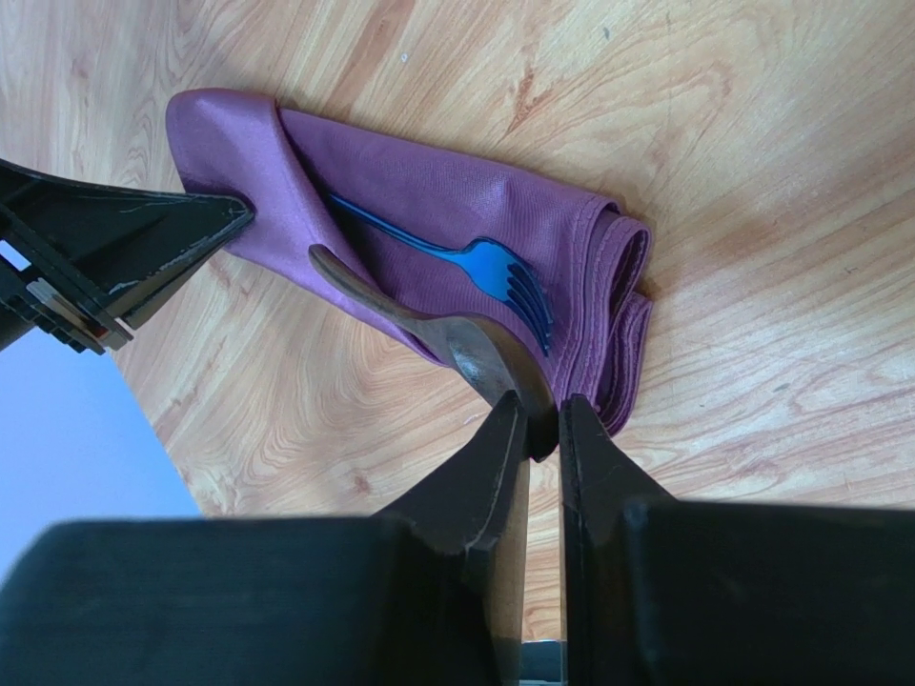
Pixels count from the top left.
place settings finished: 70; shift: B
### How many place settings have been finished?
70 place settings

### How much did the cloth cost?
The photo can't show what the cloth cost.

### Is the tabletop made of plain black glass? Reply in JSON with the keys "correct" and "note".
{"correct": false, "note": "The tabletop is light brown with a wood-grain look, not plain black glass."}

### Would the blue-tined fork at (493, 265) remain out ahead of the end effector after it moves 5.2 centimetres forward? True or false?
True.

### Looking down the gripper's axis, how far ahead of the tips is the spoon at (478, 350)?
Approx. 2.6 centimetres.

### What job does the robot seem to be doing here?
Wrapping cutlery in a napkin

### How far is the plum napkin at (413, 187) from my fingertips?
Approx. 12.5 centimetres.

